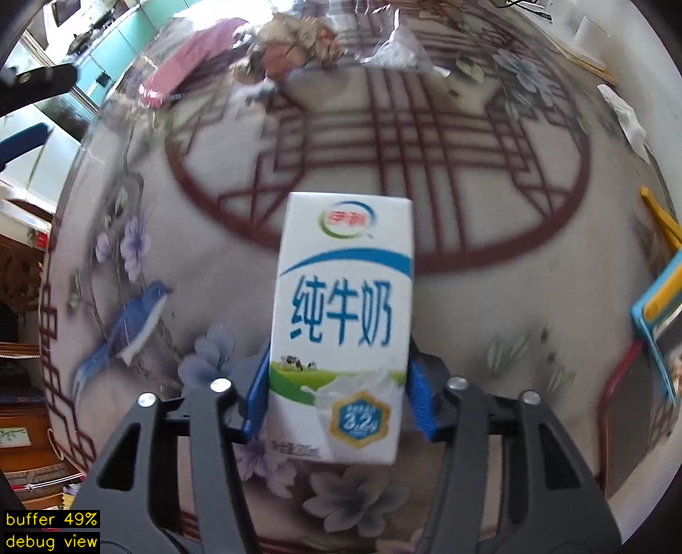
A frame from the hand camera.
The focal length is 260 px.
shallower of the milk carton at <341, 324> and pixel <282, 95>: The milk carton at <341, 324>.
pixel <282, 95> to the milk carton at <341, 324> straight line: 18.0 centimeters.
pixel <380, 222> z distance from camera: 10.2 centimeters.
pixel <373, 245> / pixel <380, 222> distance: 1.0 centimeters.
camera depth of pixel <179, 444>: 12.2 centimeters.
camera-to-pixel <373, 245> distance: 10.0 centimeters.
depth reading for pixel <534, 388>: 11.2 centimeters.
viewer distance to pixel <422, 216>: 14.0 centimeters.
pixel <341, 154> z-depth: 15.3 centimeters.
